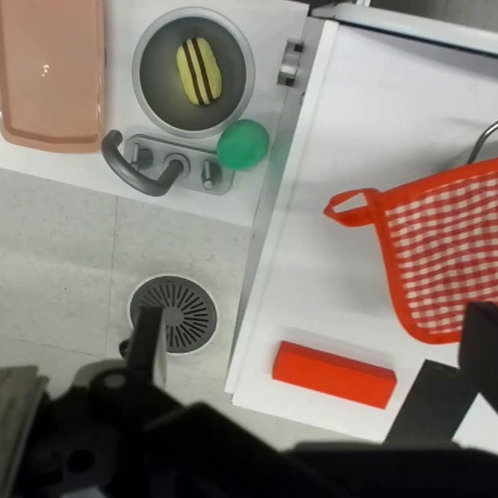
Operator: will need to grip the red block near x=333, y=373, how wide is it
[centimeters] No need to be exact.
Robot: 3
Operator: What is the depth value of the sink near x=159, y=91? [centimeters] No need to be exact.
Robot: 74
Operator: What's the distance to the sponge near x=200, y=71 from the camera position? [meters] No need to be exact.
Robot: 0.72
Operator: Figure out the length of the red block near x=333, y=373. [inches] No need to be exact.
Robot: 4
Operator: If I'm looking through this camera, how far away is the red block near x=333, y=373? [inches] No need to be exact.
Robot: 17
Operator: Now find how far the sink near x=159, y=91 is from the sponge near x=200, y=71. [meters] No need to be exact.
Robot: 0.06
